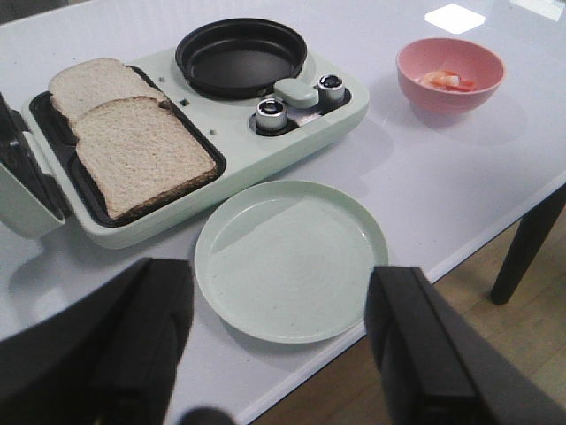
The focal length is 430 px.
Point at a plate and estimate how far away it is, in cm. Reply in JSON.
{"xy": [287, 252], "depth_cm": 43.1}
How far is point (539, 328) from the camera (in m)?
1.206
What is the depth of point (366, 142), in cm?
54.7
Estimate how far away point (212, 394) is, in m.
0.349
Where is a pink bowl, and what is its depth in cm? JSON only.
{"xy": [469, 59], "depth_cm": 59.3}
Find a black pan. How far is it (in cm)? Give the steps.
Pixel: (231, 57)
Edge pixels: (176, 58), (304, 58)
Apparent size = 304 - 176 = 128 px
True size: about 16.0 cm
Distance from the camera = focal length * true size / apparent size = 430 * 16.0 / 128 = 53.8 cm
